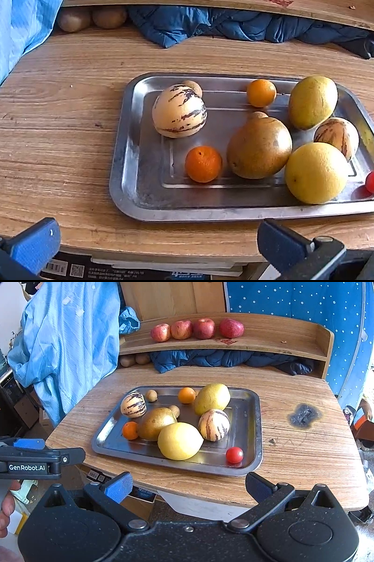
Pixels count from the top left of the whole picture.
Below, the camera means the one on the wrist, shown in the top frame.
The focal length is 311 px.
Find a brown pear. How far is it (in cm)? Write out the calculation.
Position in the image: (259, 148)
Opposite edges: (234, 133), (285, 164)
Size in pixels = sqrt((285 - 234)^2 + (164 - 133)^2) = 60 px
Actual size: about 5.4 cm
Distance = focal length * actual size / size in pixels = 311 * 5.4 / 60 = 28.0 cm
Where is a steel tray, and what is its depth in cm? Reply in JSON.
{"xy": [139, 190], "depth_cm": 28.0}
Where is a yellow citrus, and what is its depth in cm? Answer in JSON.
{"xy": [315, 173], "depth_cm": 23.6}
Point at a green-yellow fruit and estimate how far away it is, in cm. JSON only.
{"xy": [312, 102], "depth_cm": 30.4}
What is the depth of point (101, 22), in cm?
48.5
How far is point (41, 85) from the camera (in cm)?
39.2
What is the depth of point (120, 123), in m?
0.321
